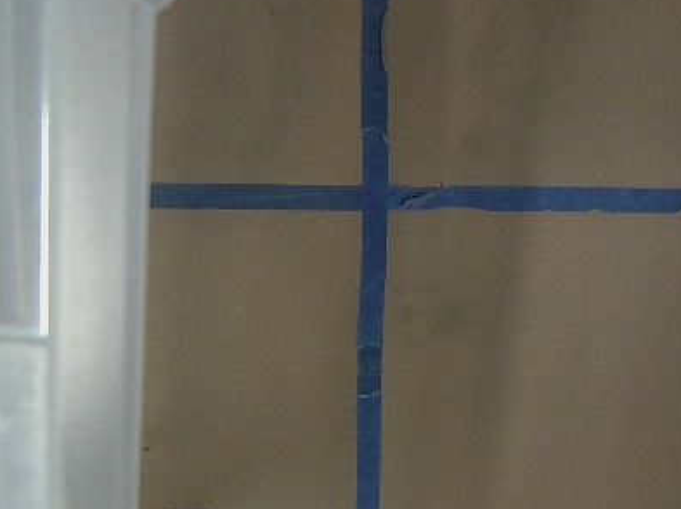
Depth estimate for point (494, 402), please. Roughly is fine.
=> The depth is 34 cm.
Along the viewing direction, how far away is point (664, 193)? Roughly is fine.
=> Roughly 31 cm.
What's the depth to point (612, 461)? Roughly is fine.
=> 35 cm or so.
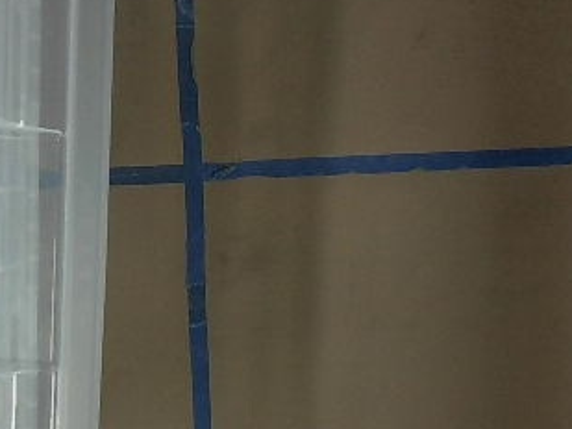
Depth estimate for point (280, 137), please. Roughly is fine.
=> The depth is 48 cm.
Along the viewing direction, how far away is point (278, 291)? Roughly is fine.
=> Roughly 48 cm.
What's the depth to point (408, 404)? Roughly is fine.
=> 50 cm or so.
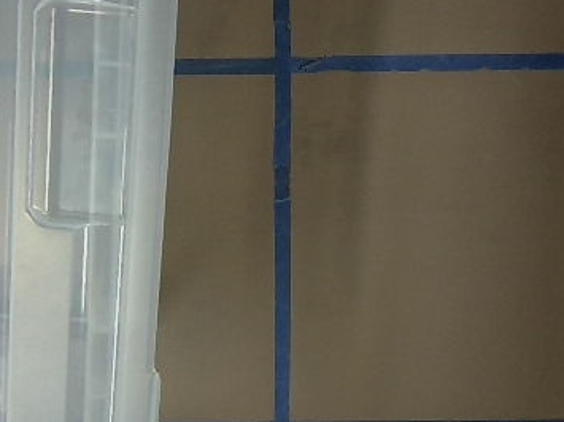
Depth estimate for point (450, 367), please. Roughly is fine.
=> The depth is 50 cm.
Along the viewing direction, how far away is point (167, 248)? Roughly is fine.
=> Roughly 47 cm.
What's the depth to point (188, 94)? Roughly is fine.
=> 45 cm or so.
